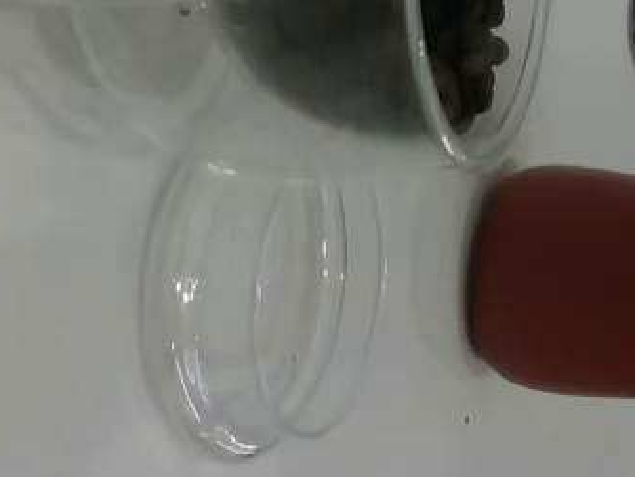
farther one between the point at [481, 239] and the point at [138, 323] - The point at [481, 239]
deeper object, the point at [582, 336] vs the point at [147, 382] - The point at [582, 336]
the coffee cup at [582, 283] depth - 430 mm
